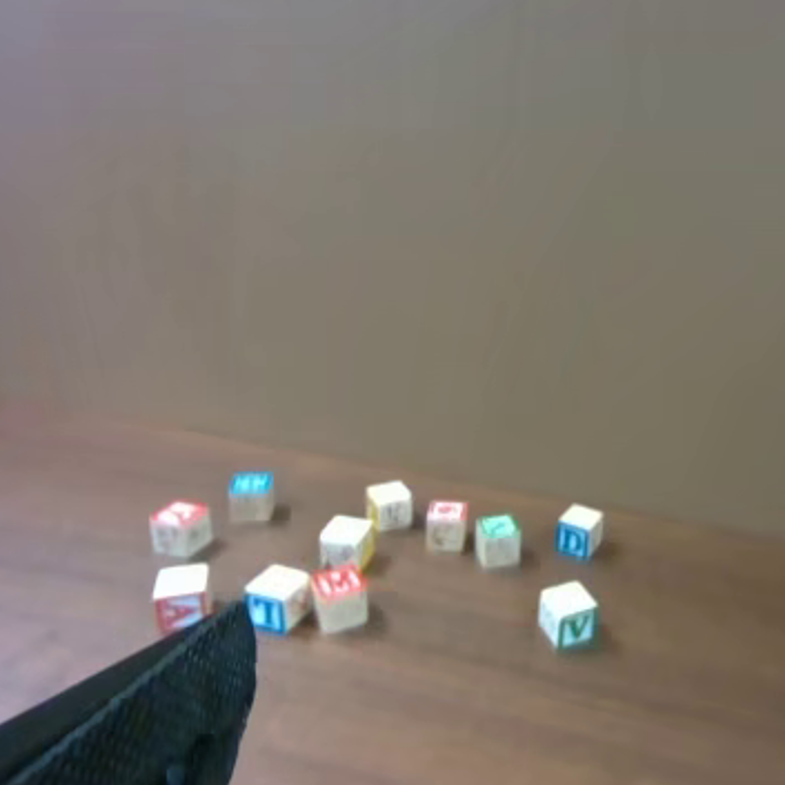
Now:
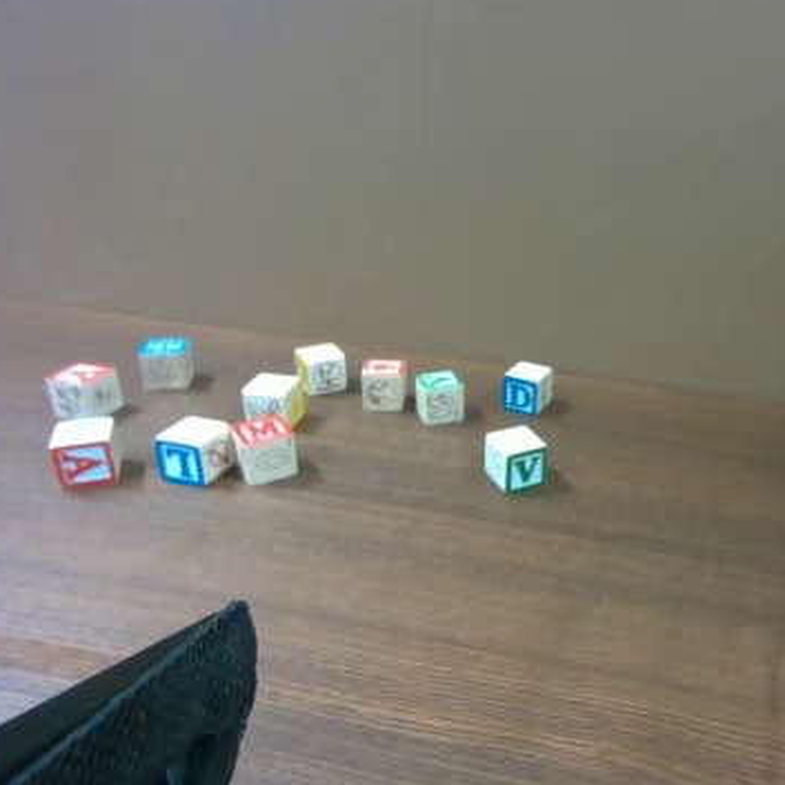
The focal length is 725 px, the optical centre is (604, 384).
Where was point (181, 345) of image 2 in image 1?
[265, 481]
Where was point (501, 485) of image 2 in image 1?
[554, 642]
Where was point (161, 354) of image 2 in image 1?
[247, 491]
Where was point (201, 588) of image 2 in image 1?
[280, 748]
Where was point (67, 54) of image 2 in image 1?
[185, 214]
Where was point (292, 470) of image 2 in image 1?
[363, 619]
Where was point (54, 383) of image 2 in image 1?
[156, 523]
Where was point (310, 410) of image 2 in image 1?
[378, 549]
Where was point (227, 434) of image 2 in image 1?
[307, 584]
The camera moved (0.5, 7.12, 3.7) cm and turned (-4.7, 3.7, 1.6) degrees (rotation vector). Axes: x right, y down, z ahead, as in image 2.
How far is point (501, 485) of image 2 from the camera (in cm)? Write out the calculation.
In image 1: (554, 642)
Lens distortion: small
Without the rotation = (554, 642) rotated by (4.7, -3.7, -1.6) degrees = (515, 580)
Shift in y = 580 − 485 = 95 px
Pixels from centre = 580 − 384 = 196 px
Depth = (focal length × move down − pixels from centre × move ahead) / shift = (725 × 7.12 − 196 × 3.7) / 95 = (5162 − 725.2) / 95 = 4436.8 / 95 = 46.7 cm
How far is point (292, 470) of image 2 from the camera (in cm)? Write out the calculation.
In image 1: (363, 619)
Lens distortion: small
Without the rotation = (363, 619) rotated by (4.7, -3.7, -1.6) degrees = (322, 567)
Shift in y = 567 − 470 = 97 px
Pixels from centre = 567 − 384 = 183 px
Depth = (focal length × move down − pixels from centre × move ahead) / shift = (725 × 7.12 − 183 × 3.7) / 97 = (5162 − 677.1) / 97 = 4484.9 / 97 = 46.2 cm
